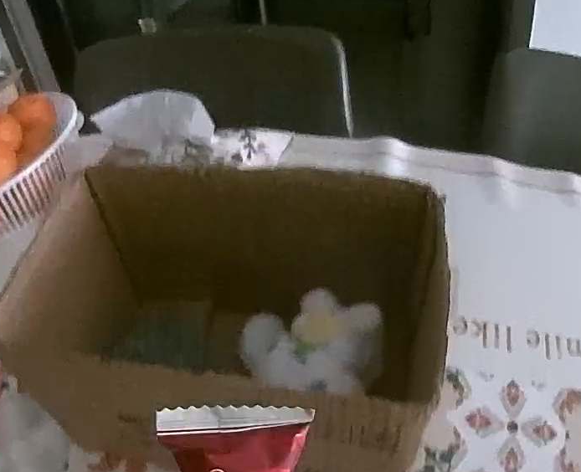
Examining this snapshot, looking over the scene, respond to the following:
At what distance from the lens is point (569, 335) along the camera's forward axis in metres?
0.396

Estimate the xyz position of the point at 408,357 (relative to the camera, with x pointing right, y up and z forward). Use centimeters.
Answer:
(8.3, -8.1, 34.3)

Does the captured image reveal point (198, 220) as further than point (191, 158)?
No

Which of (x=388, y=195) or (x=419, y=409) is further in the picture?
(x=388, y=195)

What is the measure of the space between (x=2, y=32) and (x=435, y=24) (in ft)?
4.517

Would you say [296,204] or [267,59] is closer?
[296,204]

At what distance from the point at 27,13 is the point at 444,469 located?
70.78 inches

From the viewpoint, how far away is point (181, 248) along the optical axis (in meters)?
0.372

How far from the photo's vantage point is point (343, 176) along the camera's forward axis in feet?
1.000

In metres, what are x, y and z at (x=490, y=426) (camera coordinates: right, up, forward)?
(0.150, -0.131, 0.340)

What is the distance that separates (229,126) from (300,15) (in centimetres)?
106.7

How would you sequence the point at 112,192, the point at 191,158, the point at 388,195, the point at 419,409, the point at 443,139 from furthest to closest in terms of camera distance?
the point at 443,139
the point at 191,158
the point at 112,192
the point at 388,195
the point at 419,409

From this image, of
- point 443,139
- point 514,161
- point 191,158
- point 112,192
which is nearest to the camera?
point 112,192

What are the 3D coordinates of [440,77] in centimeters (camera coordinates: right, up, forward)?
(48.8, 53.8, 159.5)

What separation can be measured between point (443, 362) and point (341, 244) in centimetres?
13.9

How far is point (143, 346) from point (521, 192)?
0.420 meters

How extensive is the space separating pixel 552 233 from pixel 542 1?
0.956 meters

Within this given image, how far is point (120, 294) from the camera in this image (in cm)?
39.7

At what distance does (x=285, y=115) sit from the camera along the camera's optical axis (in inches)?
24.58

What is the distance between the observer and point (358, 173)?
30.5 centimetres

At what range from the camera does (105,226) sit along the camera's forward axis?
0.368 meters

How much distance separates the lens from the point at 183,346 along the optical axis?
39.2 cm

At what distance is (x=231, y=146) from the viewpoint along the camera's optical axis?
508mm
